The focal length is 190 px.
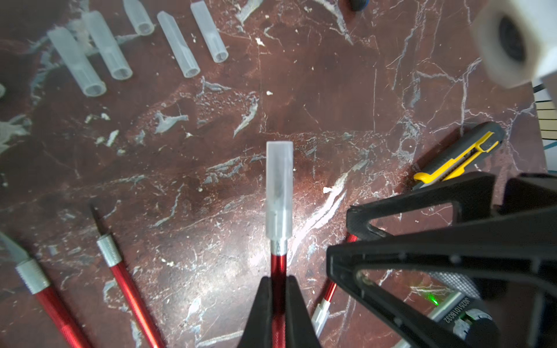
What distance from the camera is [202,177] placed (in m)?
0.160

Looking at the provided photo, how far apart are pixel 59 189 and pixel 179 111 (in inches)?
3.71

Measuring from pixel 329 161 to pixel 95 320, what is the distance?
0.732 feet

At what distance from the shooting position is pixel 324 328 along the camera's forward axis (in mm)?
200

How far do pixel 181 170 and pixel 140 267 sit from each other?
77mm

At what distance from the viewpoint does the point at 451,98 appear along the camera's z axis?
0.235 meters

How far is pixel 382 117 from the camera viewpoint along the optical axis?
0.681ft

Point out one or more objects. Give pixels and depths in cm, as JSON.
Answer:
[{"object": "cap", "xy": [319, 315], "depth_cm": 18.7}, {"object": "yellow-and-black utility knife", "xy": [458, 156], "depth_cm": 21.5}, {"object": "carving knife", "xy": [278, 265], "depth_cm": 8.8}]

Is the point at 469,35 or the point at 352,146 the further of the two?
the point at 469,35

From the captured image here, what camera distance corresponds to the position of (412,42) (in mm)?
214

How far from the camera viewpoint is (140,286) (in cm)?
15.1

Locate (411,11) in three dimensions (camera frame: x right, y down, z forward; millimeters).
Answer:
(146, -165, 212)

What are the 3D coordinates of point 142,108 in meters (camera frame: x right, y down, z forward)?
(-0.100, -0.045, 0.145)

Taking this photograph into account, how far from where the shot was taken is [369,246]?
7.8cm

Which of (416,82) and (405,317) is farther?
(416,82)

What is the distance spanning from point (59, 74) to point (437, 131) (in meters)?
0.353

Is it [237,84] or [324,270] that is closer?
[237,84]

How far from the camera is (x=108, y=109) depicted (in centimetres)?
13.9
